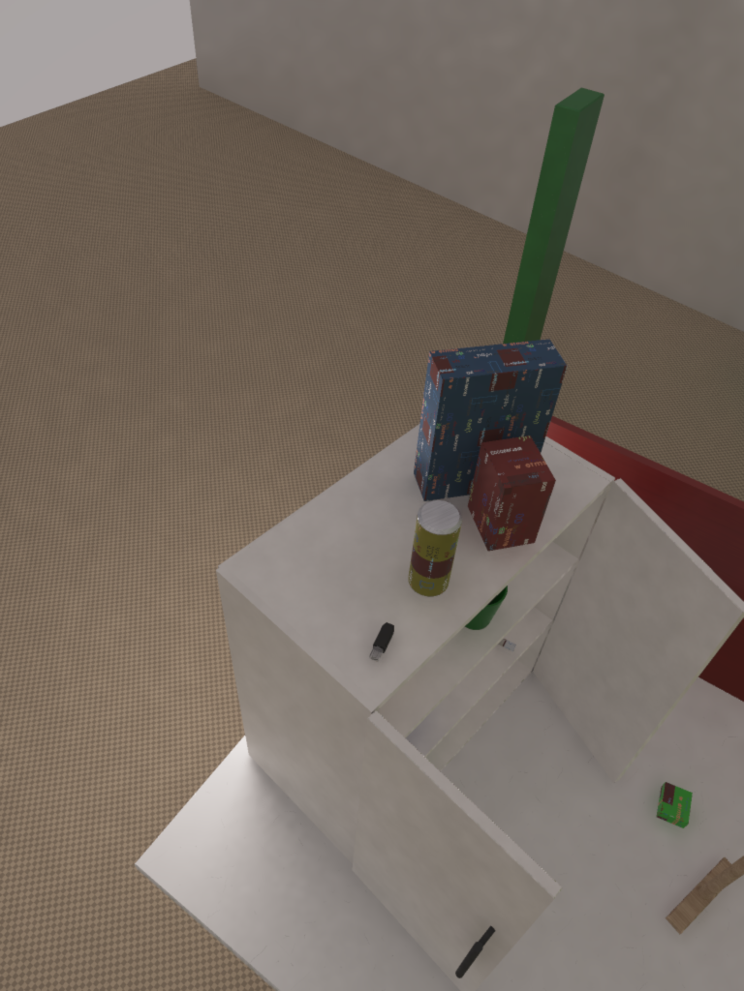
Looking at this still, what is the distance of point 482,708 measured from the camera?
145.6 cm

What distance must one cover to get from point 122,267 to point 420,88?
1.919 m

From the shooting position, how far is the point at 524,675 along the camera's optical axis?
4.959ft

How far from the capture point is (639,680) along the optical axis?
1.203 m

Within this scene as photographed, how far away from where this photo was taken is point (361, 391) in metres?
3.120

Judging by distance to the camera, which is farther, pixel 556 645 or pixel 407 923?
pixel 556 645

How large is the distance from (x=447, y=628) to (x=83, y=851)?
1.445 m

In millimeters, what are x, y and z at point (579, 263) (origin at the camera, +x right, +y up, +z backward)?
(1102, 1231, -3919)

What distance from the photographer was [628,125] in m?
3.423

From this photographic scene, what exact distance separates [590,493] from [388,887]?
68.0 centimetres

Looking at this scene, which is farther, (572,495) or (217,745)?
(217,745)

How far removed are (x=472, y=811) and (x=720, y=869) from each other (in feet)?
2.559

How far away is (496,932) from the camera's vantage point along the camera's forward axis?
887 mm

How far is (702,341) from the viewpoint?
349.5 cm

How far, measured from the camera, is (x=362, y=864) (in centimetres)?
118.3

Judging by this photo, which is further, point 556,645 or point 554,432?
point 554,432

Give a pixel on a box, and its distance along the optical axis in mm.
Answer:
(674, 804), 1335 mm

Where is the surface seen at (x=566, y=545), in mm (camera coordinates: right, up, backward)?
(327, -84, -1245)
